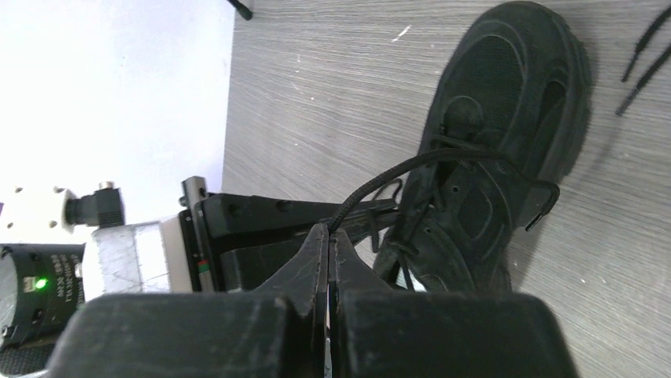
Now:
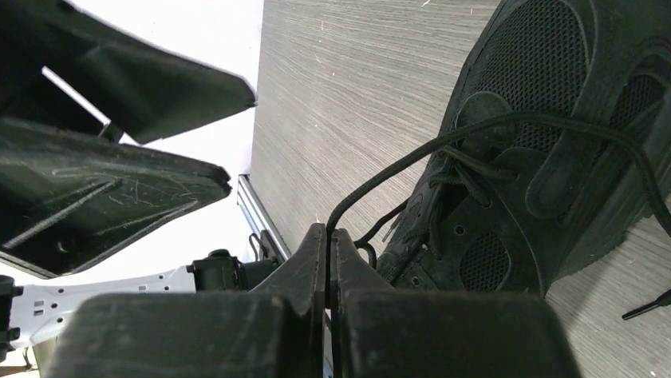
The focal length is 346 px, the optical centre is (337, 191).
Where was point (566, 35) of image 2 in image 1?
[508, 59]
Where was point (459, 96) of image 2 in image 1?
[440, 101]
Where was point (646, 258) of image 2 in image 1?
[570, 203]
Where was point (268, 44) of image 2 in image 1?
[238, 76]
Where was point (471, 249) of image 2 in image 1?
[465, 201]
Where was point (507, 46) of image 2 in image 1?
[472, 67]
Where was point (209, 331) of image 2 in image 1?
on the gripper
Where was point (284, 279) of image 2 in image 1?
on the gripper
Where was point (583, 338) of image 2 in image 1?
[538, 269]
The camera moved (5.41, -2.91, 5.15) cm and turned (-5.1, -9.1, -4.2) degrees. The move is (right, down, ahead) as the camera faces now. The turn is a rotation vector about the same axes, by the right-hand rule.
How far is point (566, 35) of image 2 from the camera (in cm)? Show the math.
Match in image 1: (508, 59)
Lens distortion: small
Corrected for the turn = (508, 59) rotated by (5.1, 9.1, 4.2) degrees = (604, 23)
Disparity in x = 604 - 566 = 38 px
Pixels from centre = 604 - 337 = 267 px
Depth = (focal length × move right - pixels from centre × move ahead) / disparity = (346 × 5.41 - 267 × 5.15) / 38 = (1871.86 - 1375.05) / 38 = 496.81 / 38 = 13.1 cm
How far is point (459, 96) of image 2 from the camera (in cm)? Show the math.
Match in image 1: (440, 101)
Lens distortion: small
Corrected for the turn = (440, 101) rotated by (5.1, 9.1, 4.2) degrees = (516, 71)
Disparity in x = 516 - 459 = 57 px
Pixels from centre = 516 - 337 = 179 px
Depth = (focal length × move right - pixels from centre × move ahead) / disparity = (346 × 5.41 - 179 × 5.15) / 57 = (1871.86 - 921.85) / 57 = 950.01 / 57 = 16.7 cm
